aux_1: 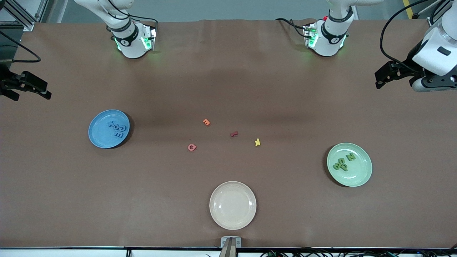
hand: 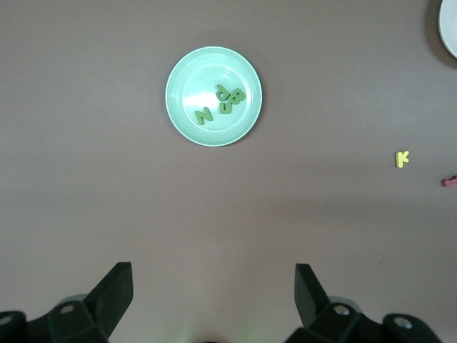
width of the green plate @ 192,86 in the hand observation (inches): 8
